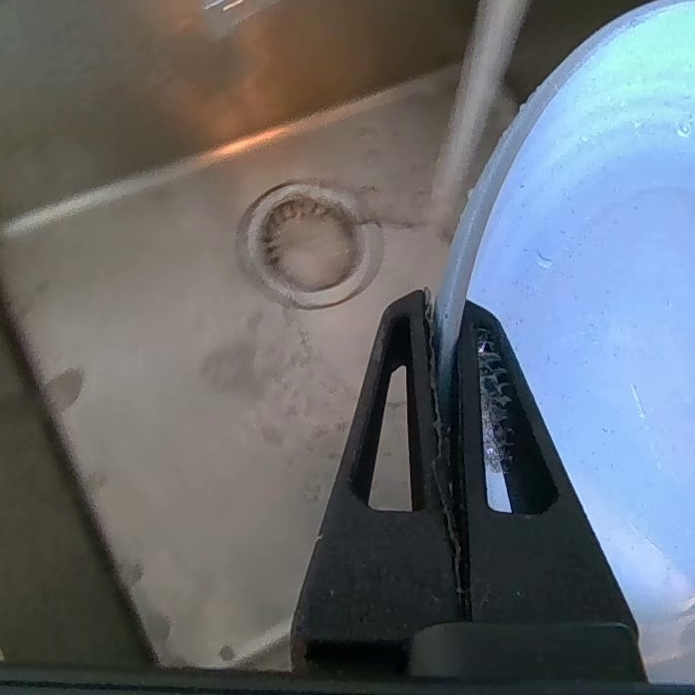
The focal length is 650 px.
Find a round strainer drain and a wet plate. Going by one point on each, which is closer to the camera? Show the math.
Round strainer drain: at (308, 233), depth ~ 53.3 cm
Wet plate: at (692, 248), depth ~ 20.4 cm
Depths: 20.4 < 53.3
Closer: wet plate
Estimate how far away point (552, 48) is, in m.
0.54
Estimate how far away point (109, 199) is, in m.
0.50
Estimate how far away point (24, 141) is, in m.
0.42
